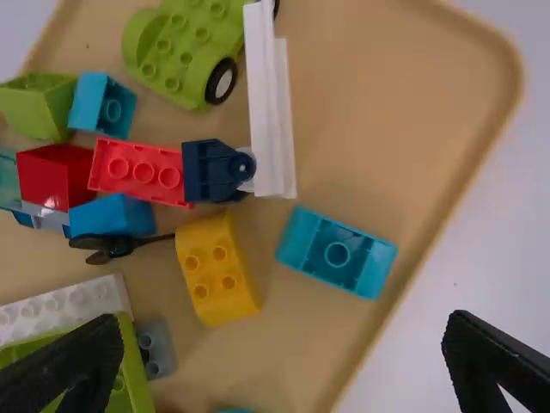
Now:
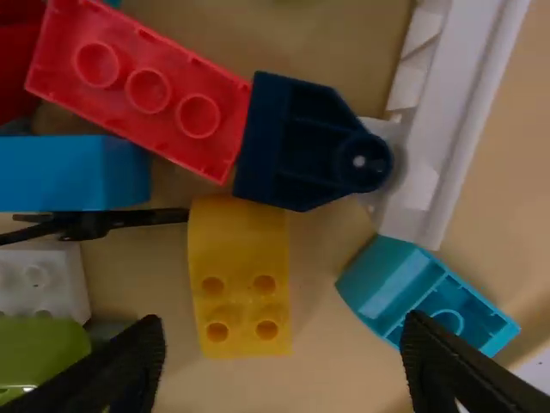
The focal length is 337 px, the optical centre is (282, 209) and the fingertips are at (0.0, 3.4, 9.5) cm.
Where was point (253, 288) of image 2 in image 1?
[214, 259]
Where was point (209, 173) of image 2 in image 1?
[179, 203]
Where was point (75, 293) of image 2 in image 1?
[121, 298]
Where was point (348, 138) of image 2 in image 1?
[229, 158]
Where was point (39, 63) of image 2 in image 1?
[92, 174]
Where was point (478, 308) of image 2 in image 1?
[356, 237]
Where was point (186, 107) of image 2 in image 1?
[162, 175]
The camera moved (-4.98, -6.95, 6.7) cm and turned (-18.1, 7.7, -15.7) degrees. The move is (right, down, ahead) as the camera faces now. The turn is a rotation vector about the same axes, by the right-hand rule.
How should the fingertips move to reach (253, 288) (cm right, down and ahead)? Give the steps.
Same point in image 1: (214, 259)
Lens distortion: small
With the camera's turn undone = (214, 259) rotated by (18.1, -7.7, 15.7) degrees = (168, 125)
Disparity in y = 125 - 288 = -163 px
Pixels from centre = 125 - 209 = -84 px
Depth = (focal length × move down - pixels from centre × move ahead) / disparity = (337 × (-6.95) - (-84) × 6.7) / (-163) = (-2342.15 - (-562.8)) / (-163) = -1779.35 / (-163) = 10.9 cm
Right of the camera = (x - centre x) × depth / focal length = (253 - 282) × 10.9 / 337 = -0.9 cm
Down from the camera = (y - centre y) × depth / focal length = (288 - 209) × 10.9 / 337 = 2.6 cm
From the fingertips = (right, down, depth) - fingertips = (-0.9, 2.6, 10.9) - (0.0, 3.4, 9.5) = (-0.9, -0.8, 1.4) cm
Between the fingers? no
